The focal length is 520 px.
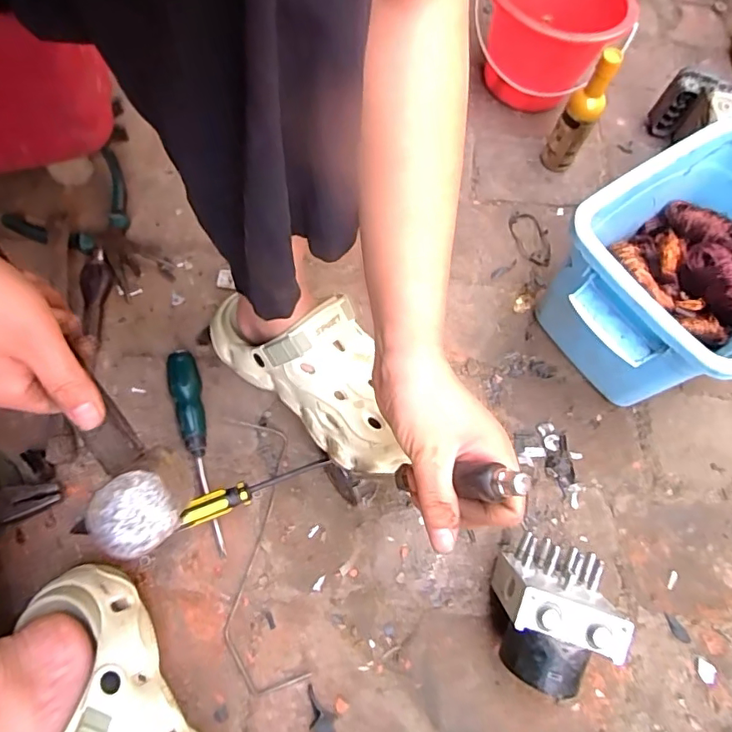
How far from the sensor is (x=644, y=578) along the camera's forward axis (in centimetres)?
49.4

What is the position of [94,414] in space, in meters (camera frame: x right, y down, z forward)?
(-0.154, 0.028, 0.294)

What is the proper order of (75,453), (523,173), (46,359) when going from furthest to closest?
(523,173), (75,453), (46,359)

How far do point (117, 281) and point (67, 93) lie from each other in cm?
18.5

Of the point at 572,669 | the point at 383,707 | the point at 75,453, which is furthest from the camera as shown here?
the point at 75,453

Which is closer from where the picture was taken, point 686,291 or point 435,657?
point 435,657

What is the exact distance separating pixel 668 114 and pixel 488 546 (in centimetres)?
62.3

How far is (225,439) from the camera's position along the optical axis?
0.514 m

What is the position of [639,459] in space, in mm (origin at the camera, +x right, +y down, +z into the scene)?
(289, 99, 547)

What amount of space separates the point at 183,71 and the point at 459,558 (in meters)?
0.440

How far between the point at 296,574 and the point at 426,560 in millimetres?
122

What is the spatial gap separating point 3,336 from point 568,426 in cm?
49.6

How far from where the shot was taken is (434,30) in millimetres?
292

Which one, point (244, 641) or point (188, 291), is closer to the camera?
point (244, 641)

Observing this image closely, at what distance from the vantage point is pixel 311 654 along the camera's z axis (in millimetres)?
447

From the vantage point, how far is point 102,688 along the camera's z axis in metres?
0.351

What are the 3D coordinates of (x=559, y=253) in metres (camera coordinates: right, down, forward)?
(0.238, -0.139, 0.636)

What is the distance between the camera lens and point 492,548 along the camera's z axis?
49.5 cm

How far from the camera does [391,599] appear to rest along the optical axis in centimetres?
47.4

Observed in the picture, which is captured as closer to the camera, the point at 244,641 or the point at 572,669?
the point at 572,669

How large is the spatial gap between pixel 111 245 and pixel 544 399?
511 millimetres

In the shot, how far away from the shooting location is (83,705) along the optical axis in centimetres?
33.9

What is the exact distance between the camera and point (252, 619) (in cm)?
45.4
